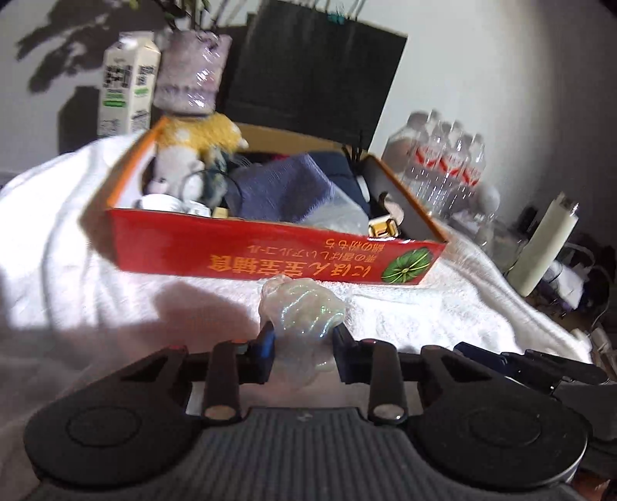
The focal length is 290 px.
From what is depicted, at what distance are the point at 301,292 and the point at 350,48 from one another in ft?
1.372

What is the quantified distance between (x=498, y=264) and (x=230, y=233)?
38.8cm

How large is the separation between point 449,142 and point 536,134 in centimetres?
28.8

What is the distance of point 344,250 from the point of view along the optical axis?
249 millimetres

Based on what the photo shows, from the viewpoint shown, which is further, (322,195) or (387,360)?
(322,195)

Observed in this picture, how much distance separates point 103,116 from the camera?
1.131 feet

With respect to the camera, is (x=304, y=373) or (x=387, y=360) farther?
(x=304, y=373)

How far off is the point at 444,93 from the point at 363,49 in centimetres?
22.9

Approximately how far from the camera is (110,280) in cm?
20.5

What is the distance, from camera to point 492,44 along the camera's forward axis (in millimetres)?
397

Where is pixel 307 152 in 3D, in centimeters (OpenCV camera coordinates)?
(0.3, -15.6, 40.5)

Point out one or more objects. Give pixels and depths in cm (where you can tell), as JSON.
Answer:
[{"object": "white flask", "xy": [546, 246], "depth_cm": 38.6}, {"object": "crumpled iridescent clear plastic ball", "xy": [302, 311]}, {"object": "red cardboard box", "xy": [269, 254], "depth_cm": 23.6}]

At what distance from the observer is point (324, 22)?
347mm

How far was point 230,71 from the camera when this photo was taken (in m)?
0.395

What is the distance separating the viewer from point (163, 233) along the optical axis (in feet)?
0.648

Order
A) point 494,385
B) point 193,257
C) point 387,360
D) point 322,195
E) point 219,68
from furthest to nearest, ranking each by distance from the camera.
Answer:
point 219,68
point 322,195
point 193,257
point 387,360
point 494,385

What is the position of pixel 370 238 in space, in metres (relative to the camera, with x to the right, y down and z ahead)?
(0.055, -0.016, 0.244)

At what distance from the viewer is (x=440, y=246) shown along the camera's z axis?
28.1 cm
